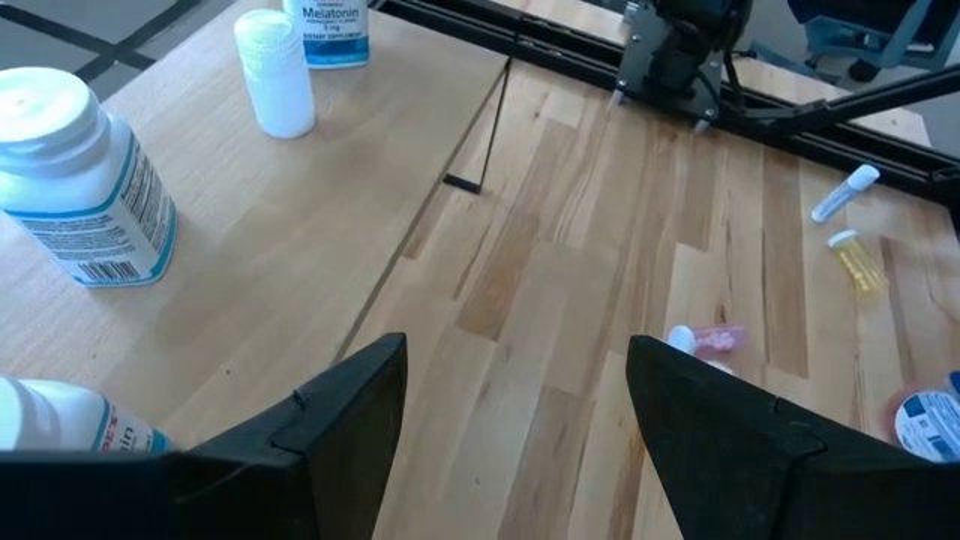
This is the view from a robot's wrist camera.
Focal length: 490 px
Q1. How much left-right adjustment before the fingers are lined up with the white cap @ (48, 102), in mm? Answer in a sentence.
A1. Laterally, the white cap @ (48, 102) lies away from the gripper tips by 162 mm left.

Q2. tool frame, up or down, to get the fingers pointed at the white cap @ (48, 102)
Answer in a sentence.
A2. For pointing at the white cap @ (48, 102), the required vertical shift in the gripper frame is up.

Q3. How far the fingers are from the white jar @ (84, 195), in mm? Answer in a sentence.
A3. From the end effector fingertips to the white jar @ (84, 195) it is 180 mm.

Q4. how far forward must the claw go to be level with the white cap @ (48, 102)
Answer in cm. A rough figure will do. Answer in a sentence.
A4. Moving straight along its axis, the tool tip reaches the level of the white cap @ (48, 102) after 8 cm.

